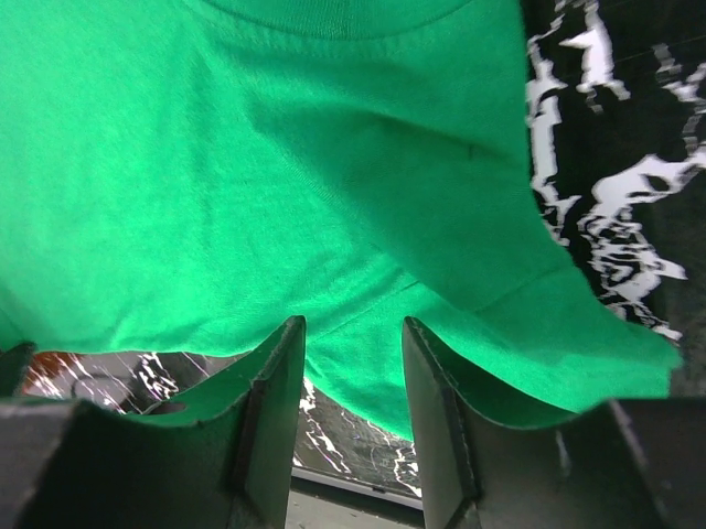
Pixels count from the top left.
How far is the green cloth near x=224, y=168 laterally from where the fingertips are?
5.8 cm to the left.
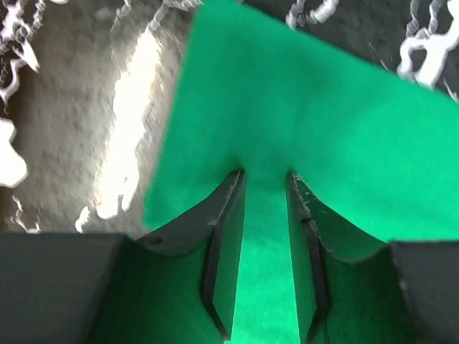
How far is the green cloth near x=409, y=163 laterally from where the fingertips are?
6.7 cm to the right.
